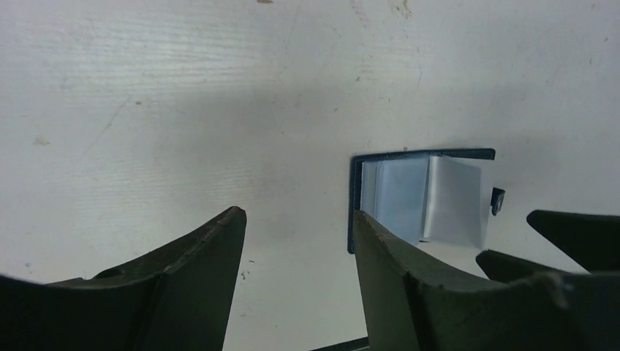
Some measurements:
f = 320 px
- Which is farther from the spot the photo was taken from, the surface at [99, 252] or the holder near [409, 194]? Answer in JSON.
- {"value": "holder near [409, 194]"}
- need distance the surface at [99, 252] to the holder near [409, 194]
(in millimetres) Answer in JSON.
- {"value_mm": 282}
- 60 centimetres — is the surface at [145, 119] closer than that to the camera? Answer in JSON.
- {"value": true}
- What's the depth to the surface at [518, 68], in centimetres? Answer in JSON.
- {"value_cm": 33.5}
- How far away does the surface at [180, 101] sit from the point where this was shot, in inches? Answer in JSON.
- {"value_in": 9.7}
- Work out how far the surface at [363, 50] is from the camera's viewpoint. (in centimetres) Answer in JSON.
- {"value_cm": 27.9}
